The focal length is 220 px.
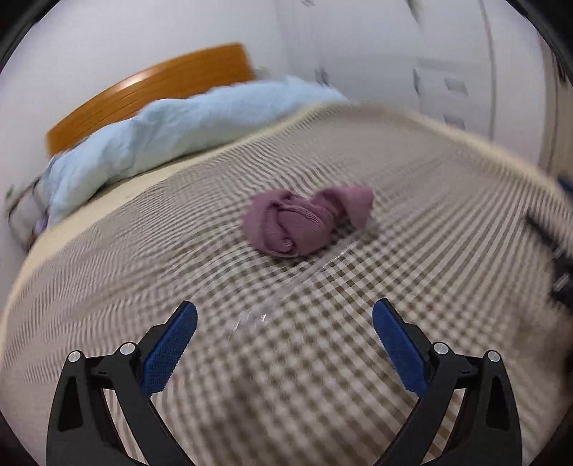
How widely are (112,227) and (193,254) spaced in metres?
0.30

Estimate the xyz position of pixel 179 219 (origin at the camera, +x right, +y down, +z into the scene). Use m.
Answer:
(-0.170, -0.035, 0.331)

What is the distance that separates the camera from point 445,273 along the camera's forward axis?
0.18m

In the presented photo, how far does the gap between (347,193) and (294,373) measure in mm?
168

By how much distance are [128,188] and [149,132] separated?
204mm

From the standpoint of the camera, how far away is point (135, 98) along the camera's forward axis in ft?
3.48

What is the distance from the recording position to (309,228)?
20.2cm

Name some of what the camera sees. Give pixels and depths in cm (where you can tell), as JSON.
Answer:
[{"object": "checked bed cover", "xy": [412, 294], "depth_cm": 17.1}, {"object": "light blue duvet", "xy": [161, 143], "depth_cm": 55.1}, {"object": "clear plastic strip", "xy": [287, 290]}]

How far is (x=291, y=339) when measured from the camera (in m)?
0.16

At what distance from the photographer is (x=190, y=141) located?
56.8 cm

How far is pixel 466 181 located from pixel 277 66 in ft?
6.28

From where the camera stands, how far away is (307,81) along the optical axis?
5.013 ft

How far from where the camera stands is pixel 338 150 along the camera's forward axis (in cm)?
43.3

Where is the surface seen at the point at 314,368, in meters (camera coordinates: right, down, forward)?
(0.022, 0.092, 0.140)

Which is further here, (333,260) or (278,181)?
(278,181)

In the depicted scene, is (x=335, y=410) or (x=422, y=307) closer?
(x=335, y=410)

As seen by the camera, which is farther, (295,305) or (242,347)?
(295,305)

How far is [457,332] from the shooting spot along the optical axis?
13.1 cm
